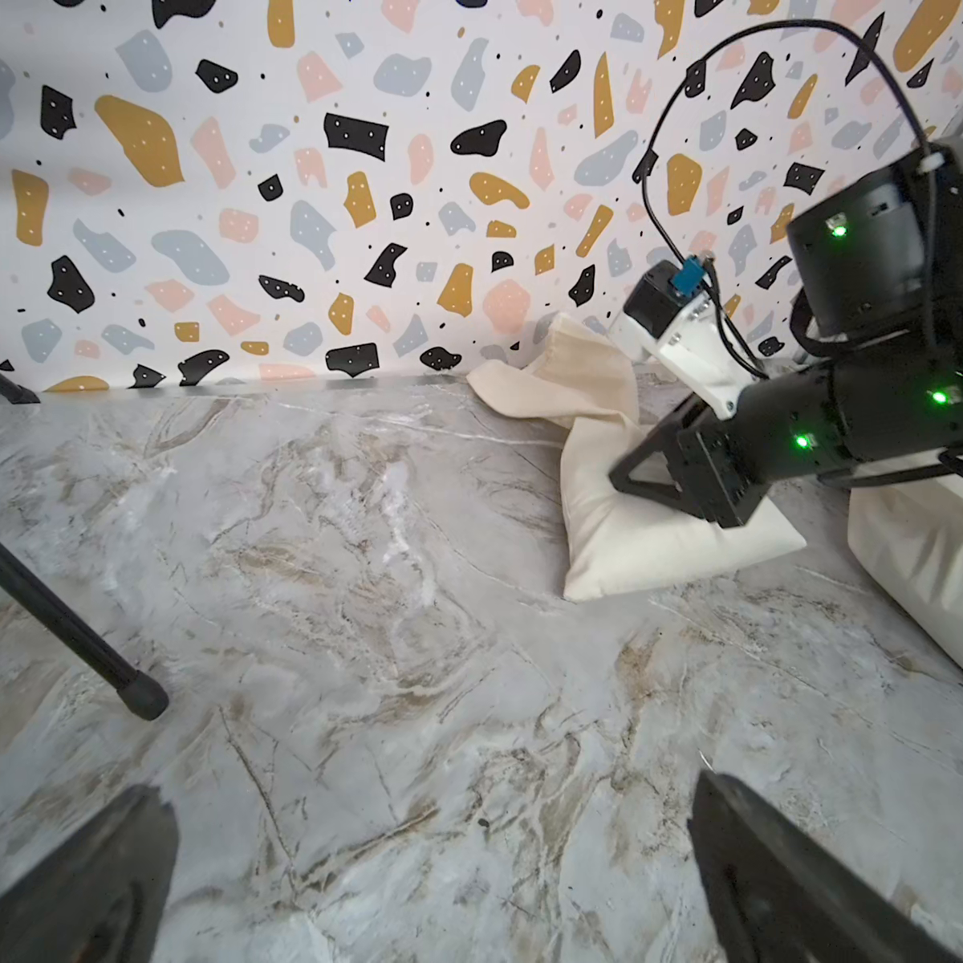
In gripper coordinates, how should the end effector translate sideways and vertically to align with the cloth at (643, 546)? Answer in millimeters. Right: 158 millimeters; down: 125 millimeters.
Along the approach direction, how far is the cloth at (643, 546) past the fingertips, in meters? About 0.286 meters.
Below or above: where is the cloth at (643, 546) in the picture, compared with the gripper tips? Above.
